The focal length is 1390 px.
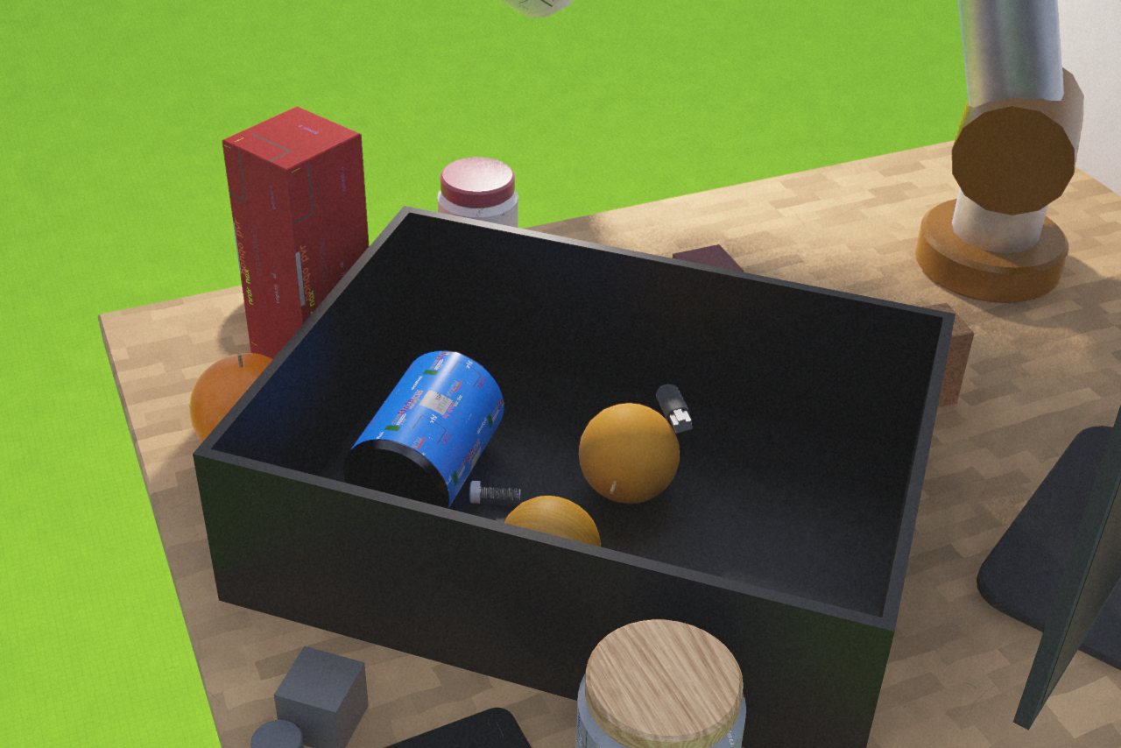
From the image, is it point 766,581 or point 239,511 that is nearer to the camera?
point 239,511

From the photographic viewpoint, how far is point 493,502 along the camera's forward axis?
942 millimetres

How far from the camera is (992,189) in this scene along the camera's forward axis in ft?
3.629

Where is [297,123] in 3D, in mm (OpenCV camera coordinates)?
(-183, -175, 969)

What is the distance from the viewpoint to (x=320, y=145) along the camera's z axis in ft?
3.095

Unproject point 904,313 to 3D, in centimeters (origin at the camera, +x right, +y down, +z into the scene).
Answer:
(23.0, -4.1, 93.2)

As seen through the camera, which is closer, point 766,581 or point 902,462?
point 766,581

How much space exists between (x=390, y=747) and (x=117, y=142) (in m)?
2.565

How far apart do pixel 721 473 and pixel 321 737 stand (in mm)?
342

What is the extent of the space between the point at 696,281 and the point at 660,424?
11.6 cm

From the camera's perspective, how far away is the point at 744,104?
3291 millimetres

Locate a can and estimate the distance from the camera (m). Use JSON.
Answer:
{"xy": [428, 430], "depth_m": 0.890}

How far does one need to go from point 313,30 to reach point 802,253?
2630 mm

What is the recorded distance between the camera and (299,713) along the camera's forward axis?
76.6cm

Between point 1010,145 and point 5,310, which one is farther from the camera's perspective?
point 5,310

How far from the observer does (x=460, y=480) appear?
904 mm

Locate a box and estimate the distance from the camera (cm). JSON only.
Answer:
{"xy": [293, 218], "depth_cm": 94.0}

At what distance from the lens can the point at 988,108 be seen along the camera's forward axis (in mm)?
1077

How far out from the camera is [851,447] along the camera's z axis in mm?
997
